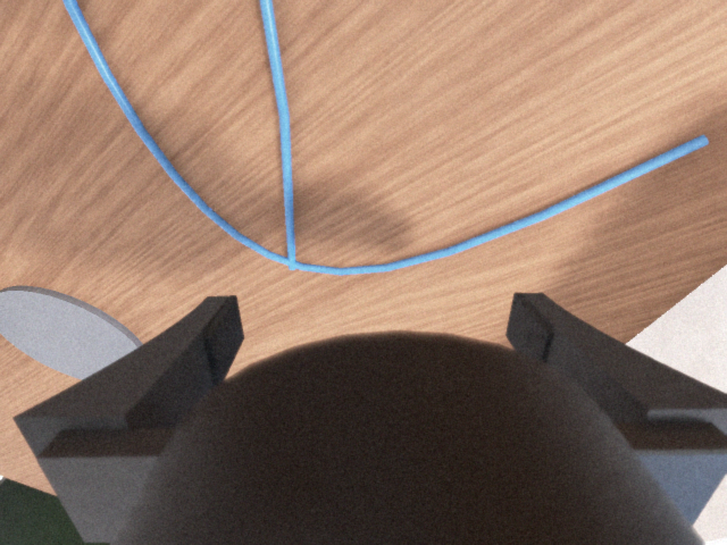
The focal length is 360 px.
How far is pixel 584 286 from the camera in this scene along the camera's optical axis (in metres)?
0.15

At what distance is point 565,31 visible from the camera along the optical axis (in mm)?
97

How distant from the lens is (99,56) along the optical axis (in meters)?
0.11

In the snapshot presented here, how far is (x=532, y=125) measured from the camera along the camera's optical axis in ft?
0.37

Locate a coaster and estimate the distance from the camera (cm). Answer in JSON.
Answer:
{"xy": [63, 330], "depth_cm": 22.2}

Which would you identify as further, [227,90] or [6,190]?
[6,190]

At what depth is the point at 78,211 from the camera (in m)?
0.16

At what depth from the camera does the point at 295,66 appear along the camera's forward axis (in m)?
0.11

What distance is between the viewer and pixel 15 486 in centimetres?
115.9

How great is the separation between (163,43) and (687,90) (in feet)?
0.51

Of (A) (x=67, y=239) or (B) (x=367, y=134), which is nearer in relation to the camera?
(B) (x=367, y=134)

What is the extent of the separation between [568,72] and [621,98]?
18mm

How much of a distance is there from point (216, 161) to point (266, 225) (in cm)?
3.1

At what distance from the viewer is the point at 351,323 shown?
0.19 meters

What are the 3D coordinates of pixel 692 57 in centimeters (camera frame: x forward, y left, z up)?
(9.7, -8.8, 5.8)

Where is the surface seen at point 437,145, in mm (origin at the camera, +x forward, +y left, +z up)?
(122, -25, 42)

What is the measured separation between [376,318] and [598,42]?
5.24 inches

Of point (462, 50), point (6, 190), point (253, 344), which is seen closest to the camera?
point (462, 50)
